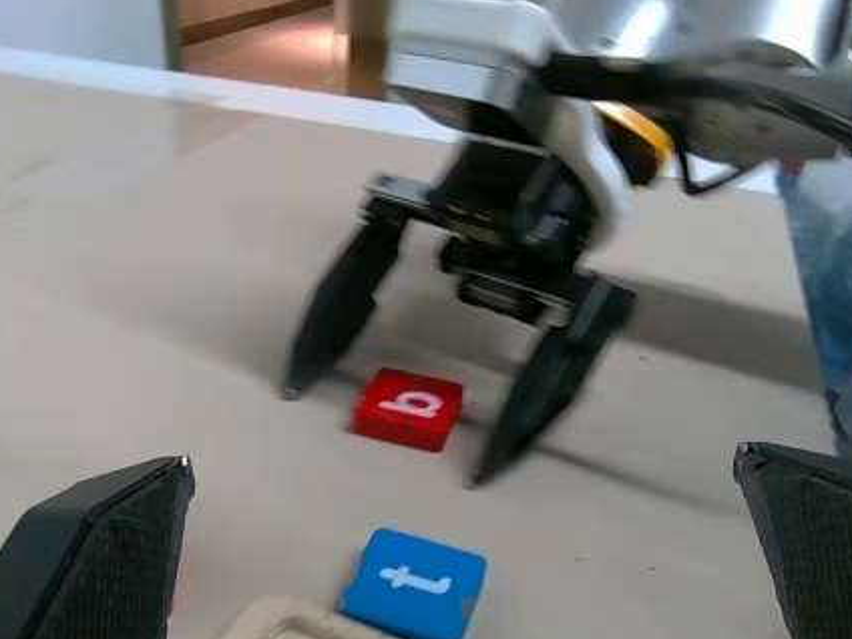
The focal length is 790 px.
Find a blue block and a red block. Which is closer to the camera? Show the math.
Blue block: pixel (418, 585), depth ≈ 19.1 cm
Red block: pixel (404, 408), depth ≈ 25.0 cm
Comparison: 19.1 < 25.0
Closer: blue block
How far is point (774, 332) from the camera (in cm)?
33.8
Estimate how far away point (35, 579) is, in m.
0.07
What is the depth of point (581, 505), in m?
0.23
